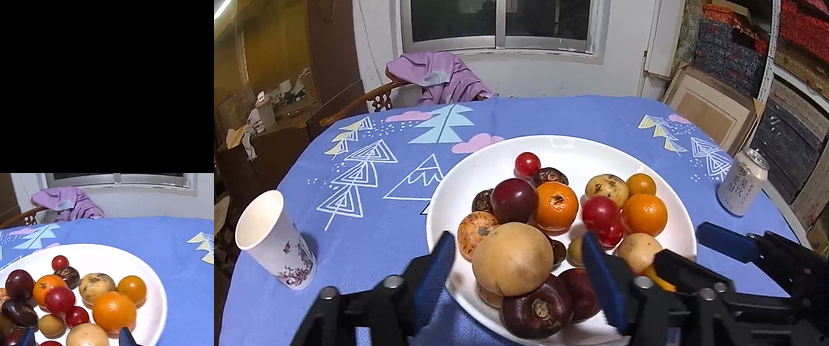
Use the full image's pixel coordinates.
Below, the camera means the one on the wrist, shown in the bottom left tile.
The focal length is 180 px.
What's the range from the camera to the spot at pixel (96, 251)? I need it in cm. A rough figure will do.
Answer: ~30cm
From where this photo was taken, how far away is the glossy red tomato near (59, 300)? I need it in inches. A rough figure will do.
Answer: ~7in
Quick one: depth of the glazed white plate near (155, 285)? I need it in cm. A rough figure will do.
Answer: ~21cm
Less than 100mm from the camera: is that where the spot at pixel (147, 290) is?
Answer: no
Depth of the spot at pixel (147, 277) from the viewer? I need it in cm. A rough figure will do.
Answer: ~23cm
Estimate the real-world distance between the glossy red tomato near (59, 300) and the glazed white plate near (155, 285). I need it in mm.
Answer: ~117mm
